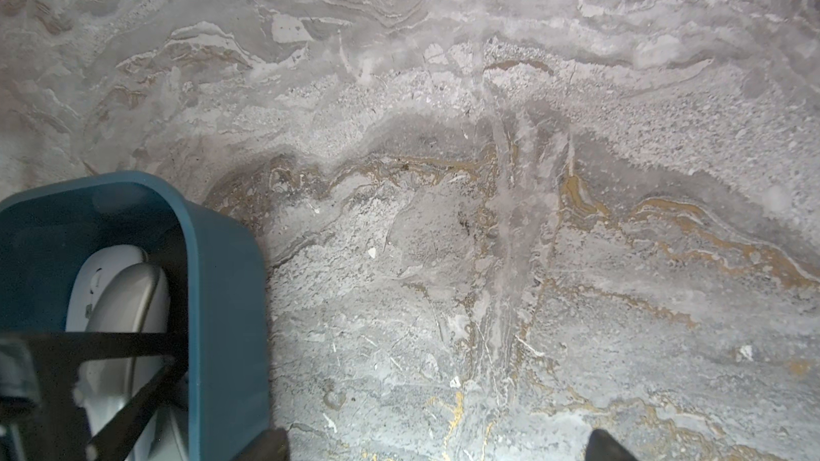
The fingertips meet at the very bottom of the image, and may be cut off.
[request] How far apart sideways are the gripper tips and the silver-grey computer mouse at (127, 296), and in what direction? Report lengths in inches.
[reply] My estimate is 7.0 inches left.
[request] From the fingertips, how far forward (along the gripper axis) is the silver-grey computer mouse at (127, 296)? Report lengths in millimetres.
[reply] Close to 98 millimetres.
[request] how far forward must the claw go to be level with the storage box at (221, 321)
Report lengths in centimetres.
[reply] Approximately 7.5 centimetres.
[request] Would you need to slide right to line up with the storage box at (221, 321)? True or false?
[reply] False.
